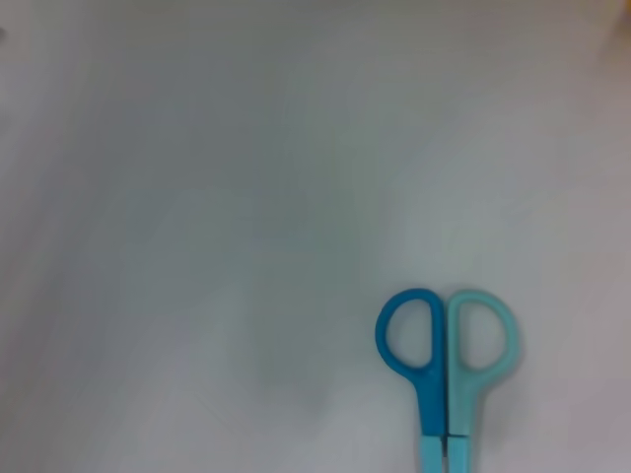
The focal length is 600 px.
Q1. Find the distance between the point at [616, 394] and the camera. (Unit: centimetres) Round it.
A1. about 22cm

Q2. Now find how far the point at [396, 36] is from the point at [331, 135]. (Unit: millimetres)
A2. about 49mm

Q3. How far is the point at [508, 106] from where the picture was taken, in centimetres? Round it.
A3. about 24cm

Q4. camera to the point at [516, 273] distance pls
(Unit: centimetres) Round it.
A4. about 23cm

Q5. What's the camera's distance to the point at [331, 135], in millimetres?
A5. about 254mm

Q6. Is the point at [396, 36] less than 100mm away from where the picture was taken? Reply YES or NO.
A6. NO

